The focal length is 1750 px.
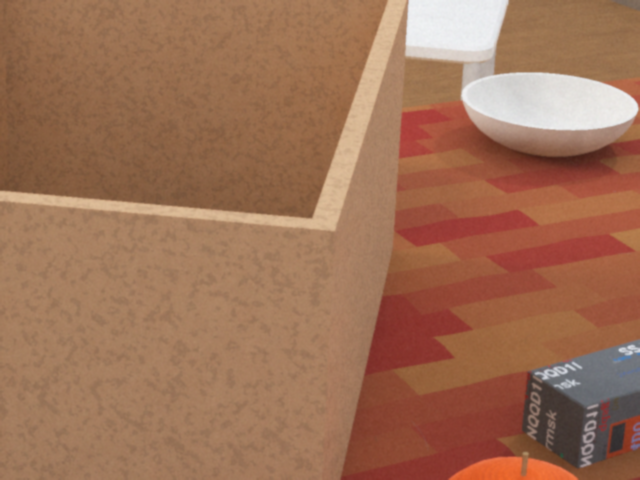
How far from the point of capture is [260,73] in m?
1.08

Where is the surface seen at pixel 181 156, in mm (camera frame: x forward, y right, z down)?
(1105, -88, -53)

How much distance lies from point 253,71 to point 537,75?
360 mm

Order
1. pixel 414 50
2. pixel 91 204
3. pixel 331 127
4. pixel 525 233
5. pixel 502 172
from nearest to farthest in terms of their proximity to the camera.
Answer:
1. pixel 91 204
2. pixel 331 127
3. pixel 525 233
4. pixel 502 172
5. pixel 414 50

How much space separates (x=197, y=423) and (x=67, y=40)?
1.324 ft

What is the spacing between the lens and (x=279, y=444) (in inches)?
29.55

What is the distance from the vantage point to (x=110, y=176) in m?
1.12

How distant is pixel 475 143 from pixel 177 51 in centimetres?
31.7

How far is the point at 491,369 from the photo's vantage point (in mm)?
977

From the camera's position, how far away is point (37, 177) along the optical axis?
112.3 centimetres

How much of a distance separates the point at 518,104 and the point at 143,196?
1.213 feet

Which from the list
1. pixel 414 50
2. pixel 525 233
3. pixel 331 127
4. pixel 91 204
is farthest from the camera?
pixel 414 50

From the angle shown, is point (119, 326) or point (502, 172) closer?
point (119, 326)

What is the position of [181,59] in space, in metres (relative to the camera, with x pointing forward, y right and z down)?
(1.080, -0.086, -0.112)

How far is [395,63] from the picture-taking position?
3.238 feet

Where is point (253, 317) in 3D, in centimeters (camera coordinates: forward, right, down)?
(72.8, -2.8, 3.2)

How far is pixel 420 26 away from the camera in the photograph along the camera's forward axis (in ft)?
9.48

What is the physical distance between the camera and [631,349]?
0.93 meters

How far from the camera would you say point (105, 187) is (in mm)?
1120

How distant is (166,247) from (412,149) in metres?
0.60

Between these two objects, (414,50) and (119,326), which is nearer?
(119,326)

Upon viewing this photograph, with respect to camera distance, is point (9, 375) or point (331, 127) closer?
point (9, 375)

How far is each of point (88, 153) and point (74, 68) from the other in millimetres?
56
